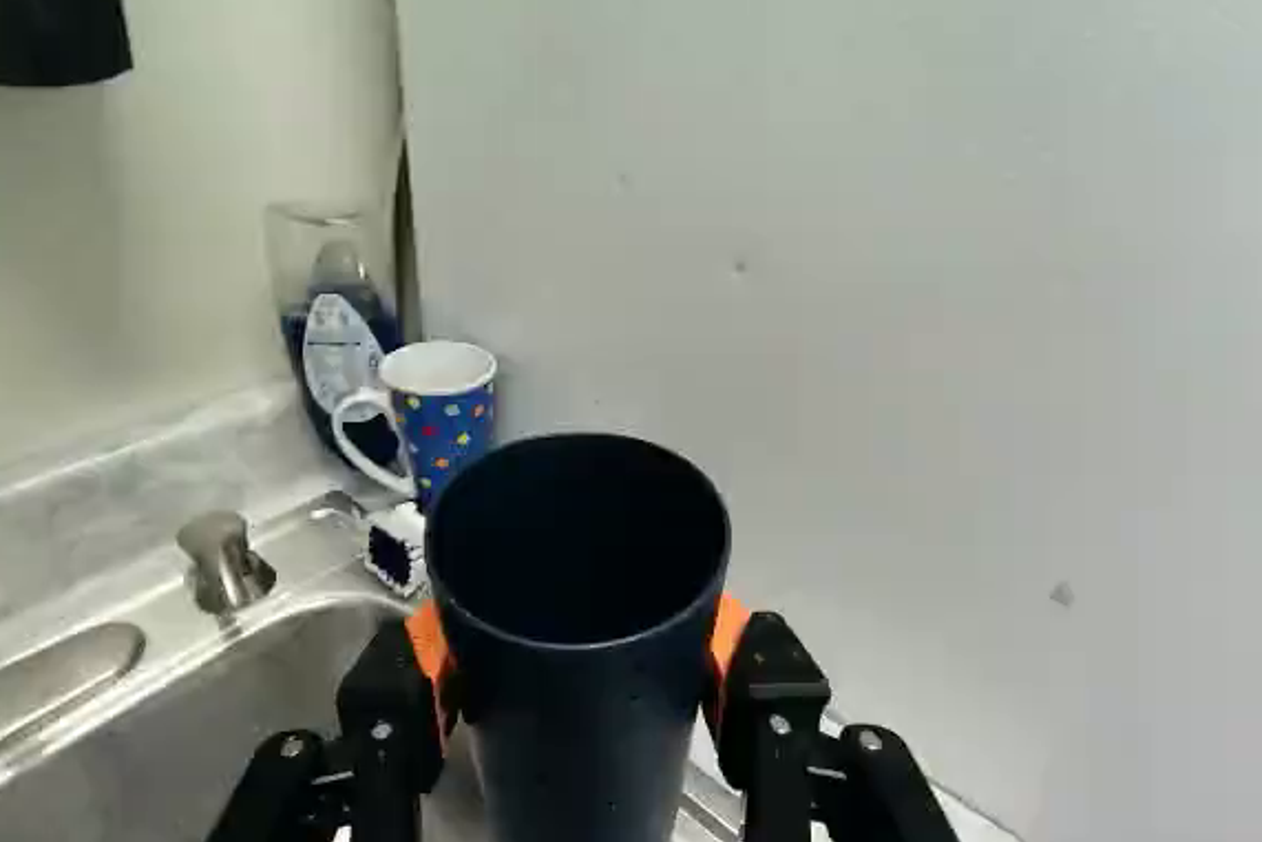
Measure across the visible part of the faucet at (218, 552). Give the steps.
Actual size ≈ 7.1 cm
Endpoints: (200, 516), (244, 604)
Size in pixels = sqrt((244 - 200)^2 + (604 - 516)^2) = 98 px
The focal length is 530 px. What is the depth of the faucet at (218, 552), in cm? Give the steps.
Distance = focal length * actual size / size in pixels = 530 * 7.1 / 98 = 38.4 cm
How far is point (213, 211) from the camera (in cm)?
36.8
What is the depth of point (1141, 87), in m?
0.165
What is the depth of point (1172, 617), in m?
0.218
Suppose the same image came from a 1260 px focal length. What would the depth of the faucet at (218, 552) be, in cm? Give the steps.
Distance = focal length * actual size / size in pixels = 1260 * 7.1 / 98 = 91.3 cm
